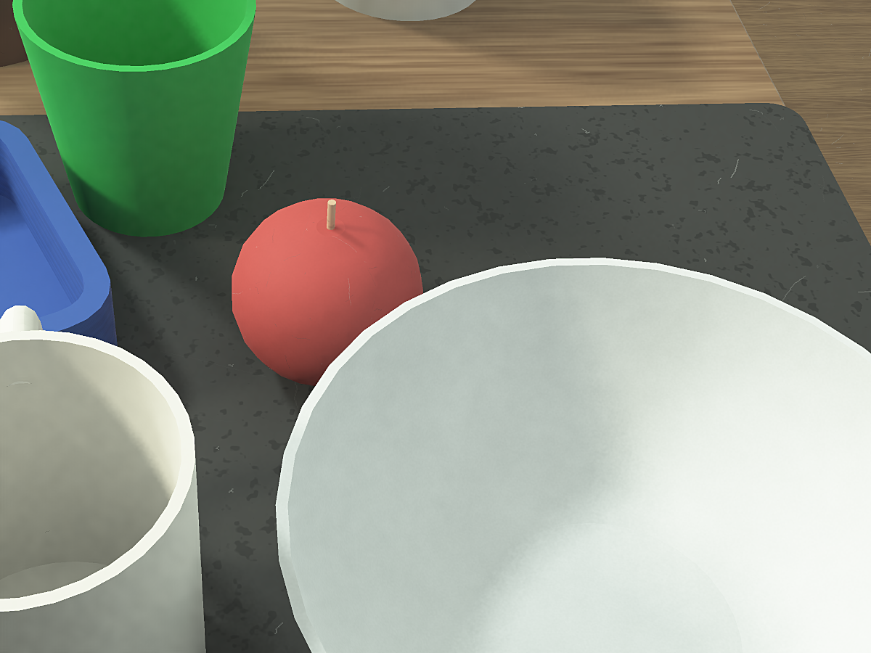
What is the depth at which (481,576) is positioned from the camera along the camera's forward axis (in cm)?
40.4

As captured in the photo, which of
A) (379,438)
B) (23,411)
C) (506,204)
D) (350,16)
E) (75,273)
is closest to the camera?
(23,411)

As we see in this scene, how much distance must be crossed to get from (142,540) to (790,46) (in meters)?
2.072

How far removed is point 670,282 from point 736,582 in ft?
0.301

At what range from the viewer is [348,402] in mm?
384

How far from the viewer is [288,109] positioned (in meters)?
0.556

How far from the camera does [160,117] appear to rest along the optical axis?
17.67 inches

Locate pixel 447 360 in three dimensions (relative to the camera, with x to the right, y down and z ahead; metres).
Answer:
(0.004, 0.010, 0.411)

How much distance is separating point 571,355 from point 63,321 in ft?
0.513

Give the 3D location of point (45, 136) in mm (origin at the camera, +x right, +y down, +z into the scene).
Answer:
(-150, -73, 530)

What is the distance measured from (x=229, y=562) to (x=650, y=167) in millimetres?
247

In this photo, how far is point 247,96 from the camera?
559mm

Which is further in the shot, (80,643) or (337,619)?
(337,619)

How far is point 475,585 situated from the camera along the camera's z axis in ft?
1.317

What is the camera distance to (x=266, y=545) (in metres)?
0.409

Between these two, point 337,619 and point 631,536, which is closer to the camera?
point 337,619

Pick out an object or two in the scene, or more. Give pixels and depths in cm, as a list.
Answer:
- cup [141,117]: 44.7 cm

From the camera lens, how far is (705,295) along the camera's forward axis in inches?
16.43
